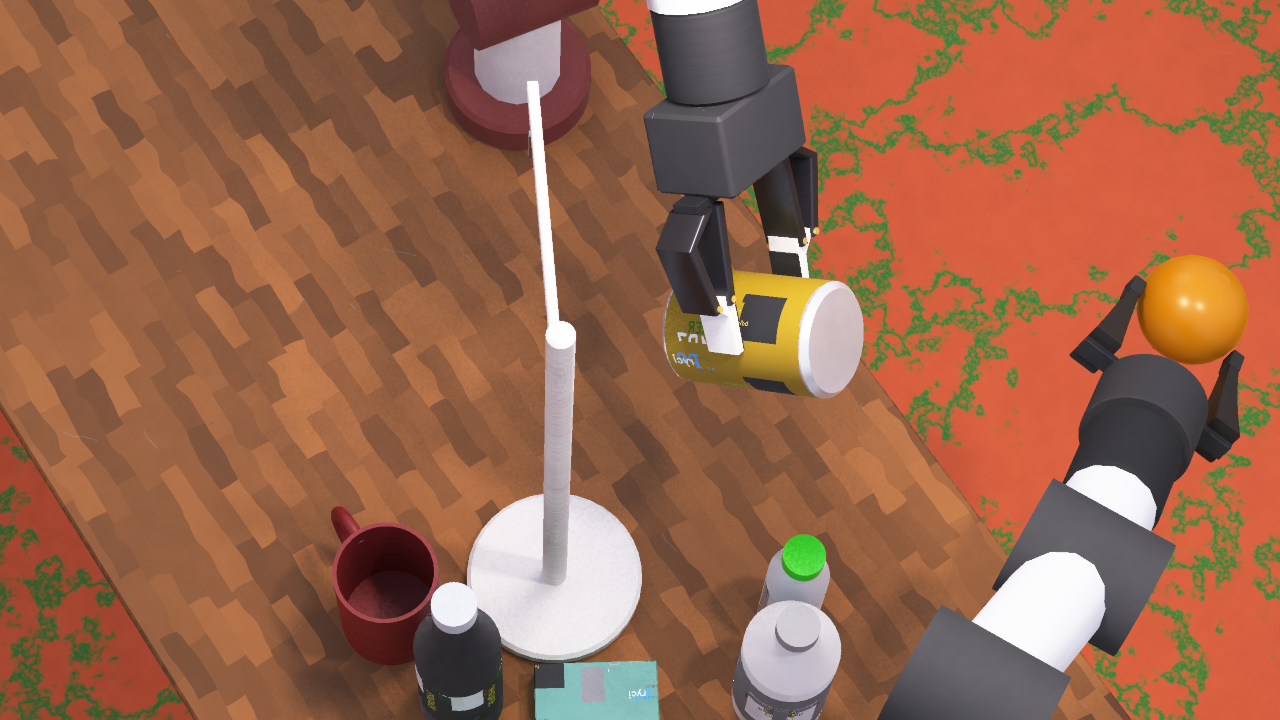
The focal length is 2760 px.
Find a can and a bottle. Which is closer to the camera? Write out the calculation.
Can: at (777, 337), depth ≈ 170.6 cm
Bottle: at (786, 663), depth ≈ 187.9 cm
Compare the depths: 170.6 < 187.9
Answer: can
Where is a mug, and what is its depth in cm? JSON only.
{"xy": [382, 586], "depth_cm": 203.2}
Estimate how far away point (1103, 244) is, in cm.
294.4
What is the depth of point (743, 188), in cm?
166.7
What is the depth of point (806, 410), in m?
2.102
